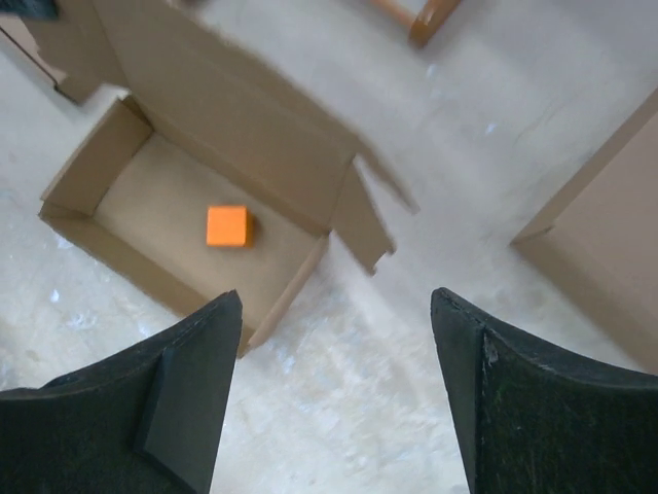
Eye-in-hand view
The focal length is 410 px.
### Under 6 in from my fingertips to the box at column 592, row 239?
no

